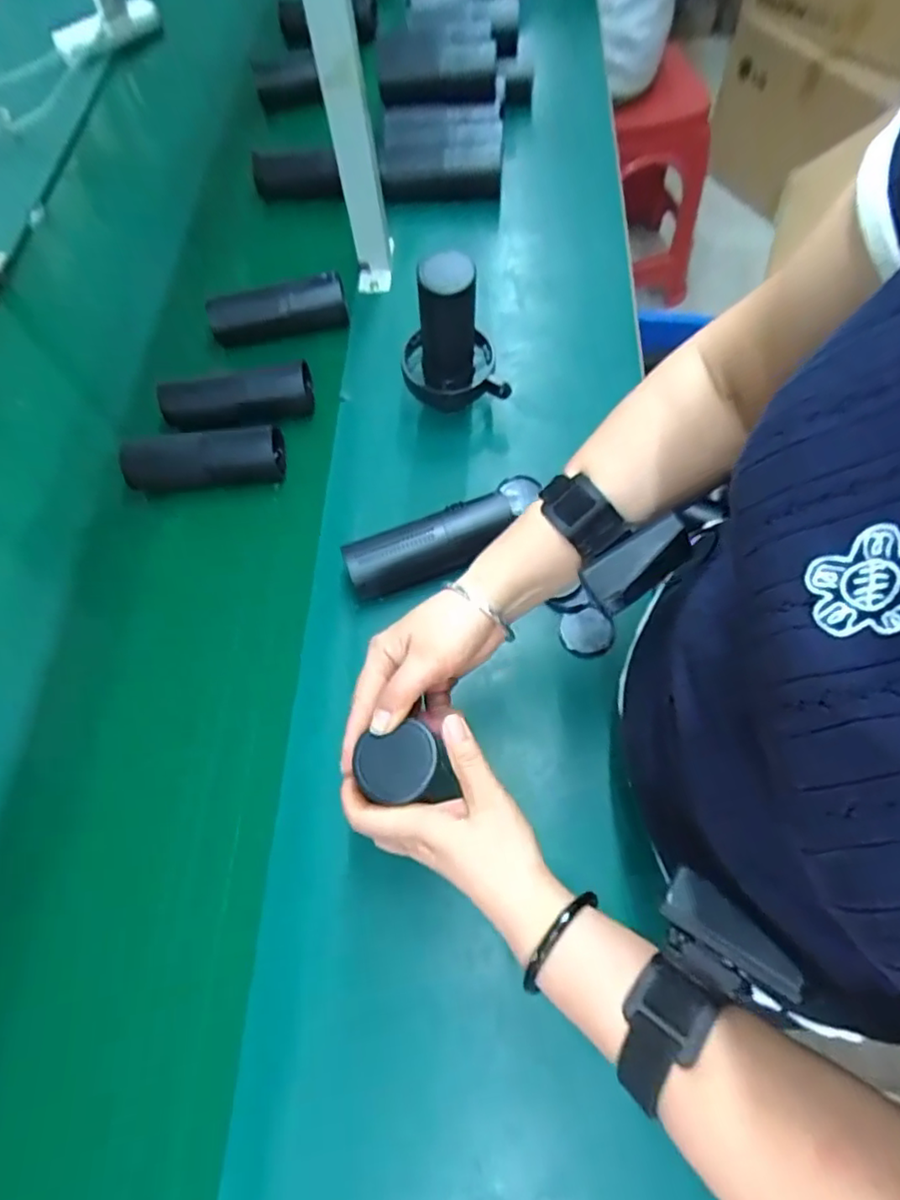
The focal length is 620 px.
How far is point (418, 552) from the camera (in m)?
0.572
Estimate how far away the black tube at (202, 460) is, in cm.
65.7
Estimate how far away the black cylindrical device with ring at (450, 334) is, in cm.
62.7
